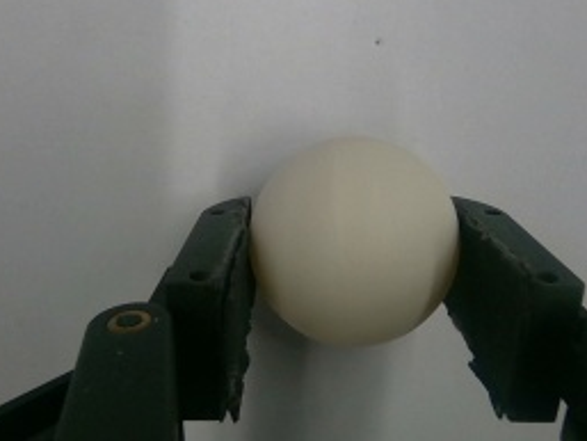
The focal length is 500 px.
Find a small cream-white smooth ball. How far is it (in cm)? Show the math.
Position in the image: (355, 218)
Edge pixels: (252, 241), (457, 241)
Size in the image = 457 - 252 = 205 px
Real size ≈ 3.4 cm
Depth = focal length × real size / size in the image = 500 × 3.4 / 205 = 8.3 cm
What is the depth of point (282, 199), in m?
0.084
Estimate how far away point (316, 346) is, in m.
0.123
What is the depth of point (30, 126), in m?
0.112
